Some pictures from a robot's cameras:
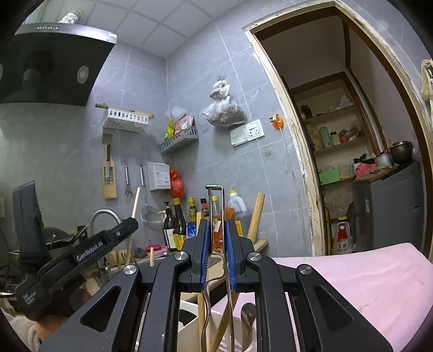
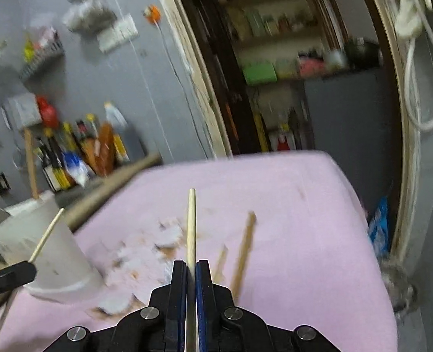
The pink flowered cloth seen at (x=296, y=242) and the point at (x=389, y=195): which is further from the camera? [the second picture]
point at (x=389, y=195)

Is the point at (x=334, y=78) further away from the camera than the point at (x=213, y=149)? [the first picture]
Yes

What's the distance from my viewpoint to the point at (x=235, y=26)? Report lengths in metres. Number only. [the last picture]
1.71

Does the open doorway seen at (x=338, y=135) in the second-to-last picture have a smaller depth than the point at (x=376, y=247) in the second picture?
No

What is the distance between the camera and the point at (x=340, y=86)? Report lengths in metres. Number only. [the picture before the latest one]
1.34

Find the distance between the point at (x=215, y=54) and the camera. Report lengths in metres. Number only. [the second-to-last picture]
0.87

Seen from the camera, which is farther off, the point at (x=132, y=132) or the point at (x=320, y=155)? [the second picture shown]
point at (x=132, y=132)

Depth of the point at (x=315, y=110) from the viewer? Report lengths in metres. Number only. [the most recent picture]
0.99

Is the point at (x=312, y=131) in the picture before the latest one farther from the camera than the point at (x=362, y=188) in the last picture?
Yes

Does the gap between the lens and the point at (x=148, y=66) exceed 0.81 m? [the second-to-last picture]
Yes

